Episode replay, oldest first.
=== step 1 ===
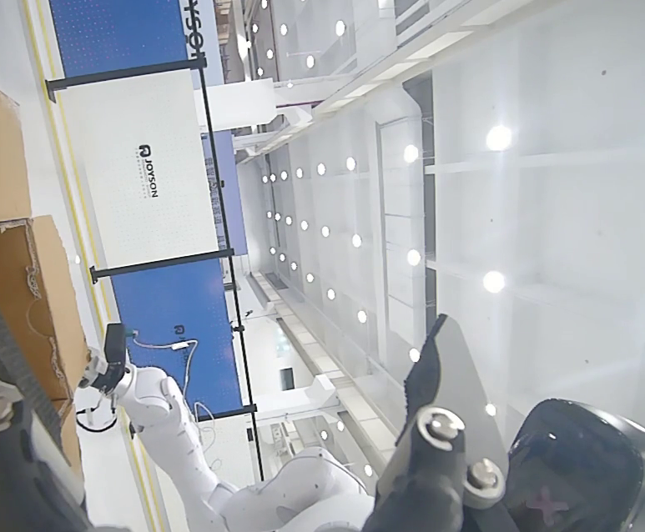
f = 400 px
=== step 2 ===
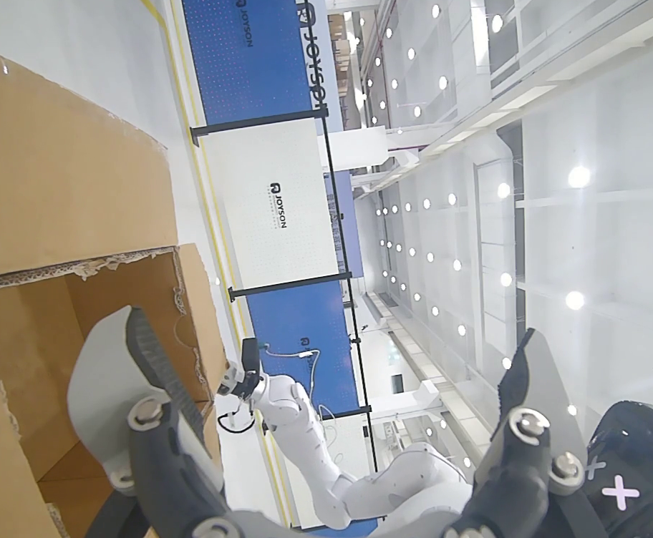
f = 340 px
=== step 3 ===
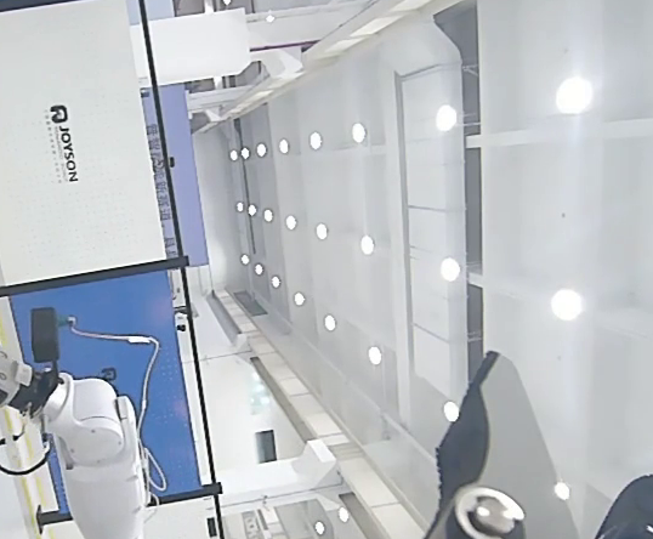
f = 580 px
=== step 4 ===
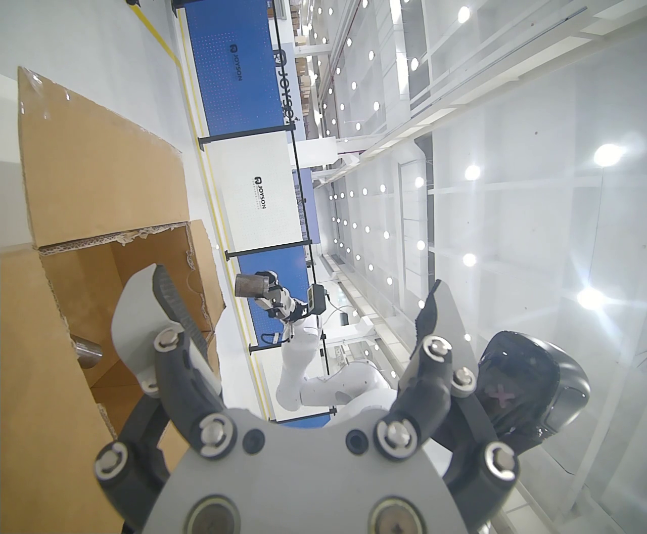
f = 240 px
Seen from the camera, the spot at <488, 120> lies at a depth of 3.67 metres.
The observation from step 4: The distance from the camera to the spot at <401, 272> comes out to 6.49 metres.
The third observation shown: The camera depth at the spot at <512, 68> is 5.34 metres.
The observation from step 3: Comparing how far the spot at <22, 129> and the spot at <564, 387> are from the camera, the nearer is the spot at <22, 129>.
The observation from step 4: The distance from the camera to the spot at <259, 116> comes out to 2.65 metres.
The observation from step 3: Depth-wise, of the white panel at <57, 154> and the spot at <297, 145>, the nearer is the white panel at <57, 154>.
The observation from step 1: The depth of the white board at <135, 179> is 2.50 metres.
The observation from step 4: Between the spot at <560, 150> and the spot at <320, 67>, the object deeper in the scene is the spot at <320, 67>.
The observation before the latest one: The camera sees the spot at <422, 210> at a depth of 6.60 metres.
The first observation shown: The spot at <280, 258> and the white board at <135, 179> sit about 6.96 metres from each other.
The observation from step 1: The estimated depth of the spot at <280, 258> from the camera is 9.44 metres.
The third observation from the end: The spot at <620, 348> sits 3.87 metres from the camera.
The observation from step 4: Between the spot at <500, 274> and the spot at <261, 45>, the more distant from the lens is the spot at <500, 274>.
